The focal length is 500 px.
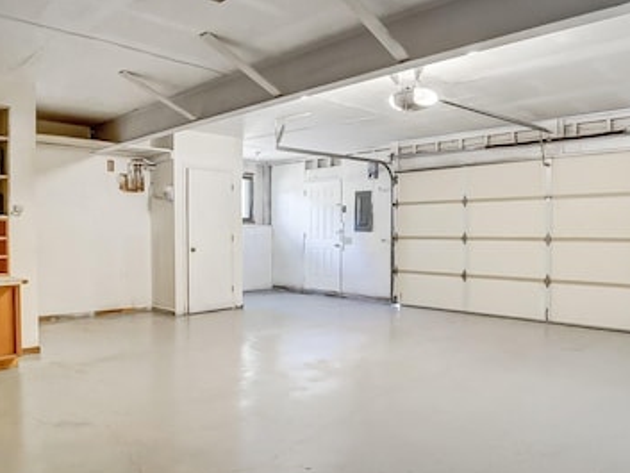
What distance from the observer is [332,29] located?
3561 millimetres

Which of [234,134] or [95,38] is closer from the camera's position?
[95,38]

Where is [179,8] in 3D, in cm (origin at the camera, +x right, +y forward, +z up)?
(-87, 332, 147)

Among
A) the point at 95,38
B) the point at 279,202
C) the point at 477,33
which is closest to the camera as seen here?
the point at 477,33

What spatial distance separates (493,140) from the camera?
7.54 metres

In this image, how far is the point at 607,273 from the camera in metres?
6.38

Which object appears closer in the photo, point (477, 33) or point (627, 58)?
point (477, 33)

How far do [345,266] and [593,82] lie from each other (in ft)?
18.5

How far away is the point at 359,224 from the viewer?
9498 mm

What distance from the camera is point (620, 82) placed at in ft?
16.8

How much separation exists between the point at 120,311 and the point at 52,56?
4384 mm

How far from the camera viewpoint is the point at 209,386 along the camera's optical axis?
412cm

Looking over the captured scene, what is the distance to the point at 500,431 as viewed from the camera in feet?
10.3

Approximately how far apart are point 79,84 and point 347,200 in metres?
5.52

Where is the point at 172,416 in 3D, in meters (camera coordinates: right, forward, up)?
(-0.96, 3.43, -1.23)

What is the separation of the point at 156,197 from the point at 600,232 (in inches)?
252

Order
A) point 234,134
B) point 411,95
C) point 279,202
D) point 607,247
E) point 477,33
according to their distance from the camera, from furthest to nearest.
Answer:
point 279,202 → point 234,134 → point 607,247 → point 411,95 → point 477,33

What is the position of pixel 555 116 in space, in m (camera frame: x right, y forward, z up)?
(3.26, 6.72, 1.61)

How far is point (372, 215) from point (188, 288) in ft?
11.8

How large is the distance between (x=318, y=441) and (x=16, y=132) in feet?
13.6

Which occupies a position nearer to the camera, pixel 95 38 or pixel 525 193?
pixel 95 38

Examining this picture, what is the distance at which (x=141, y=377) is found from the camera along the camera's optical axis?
14.4ft

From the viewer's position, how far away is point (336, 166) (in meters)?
9.90
